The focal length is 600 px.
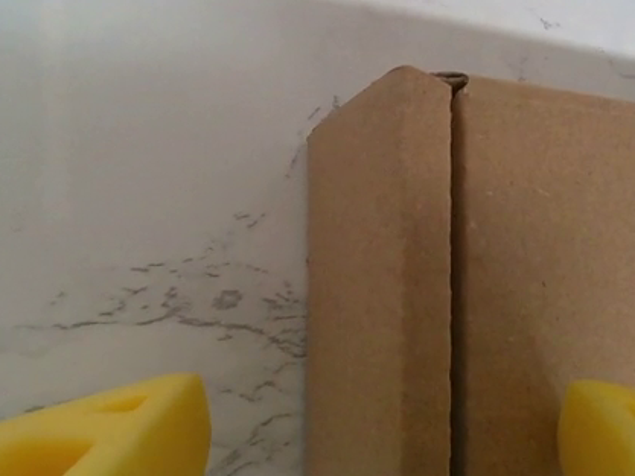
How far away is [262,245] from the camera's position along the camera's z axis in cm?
12.8

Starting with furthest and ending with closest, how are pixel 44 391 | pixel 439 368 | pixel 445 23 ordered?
pixel 445 23 → pixel 44 391 → pixel 439 368

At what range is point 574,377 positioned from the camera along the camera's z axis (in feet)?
0.316

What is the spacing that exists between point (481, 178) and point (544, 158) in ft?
0.042

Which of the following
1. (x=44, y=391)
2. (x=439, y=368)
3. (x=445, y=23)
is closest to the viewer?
(x=439, y=368)

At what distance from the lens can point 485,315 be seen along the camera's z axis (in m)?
0.091

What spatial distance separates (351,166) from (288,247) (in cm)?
2.9

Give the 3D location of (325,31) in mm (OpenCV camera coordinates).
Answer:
(2, -47, 135)

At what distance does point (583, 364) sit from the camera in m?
0.097

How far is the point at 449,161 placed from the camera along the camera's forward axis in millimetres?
90

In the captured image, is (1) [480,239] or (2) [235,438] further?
(2) [235,438]

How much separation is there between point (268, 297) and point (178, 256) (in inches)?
0.79

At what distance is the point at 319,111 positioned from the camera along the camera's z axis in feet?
0.437

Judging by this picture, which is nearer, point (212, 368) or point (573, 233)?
point (573, 233)

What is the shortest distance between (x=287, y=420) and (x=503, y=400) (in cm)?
5.2

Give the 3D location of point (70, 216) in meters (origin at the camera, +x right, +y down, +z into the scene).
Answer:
(-0.045, -0.004, 0.116)

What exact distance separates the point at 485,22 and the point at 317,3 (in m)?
0.046

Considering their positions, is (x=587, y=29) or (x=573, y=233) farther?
(x=587, y=29)

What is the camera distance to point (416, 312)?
88 millimetres

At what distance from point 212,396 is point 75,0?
0.267ft

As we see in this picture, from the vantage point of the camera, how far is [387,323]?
0.302 feet

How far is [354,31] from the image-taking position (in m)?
0.137

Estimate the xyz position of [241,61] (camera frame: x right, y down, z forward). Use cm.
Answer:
(-1.6, -3.8, 12.8)
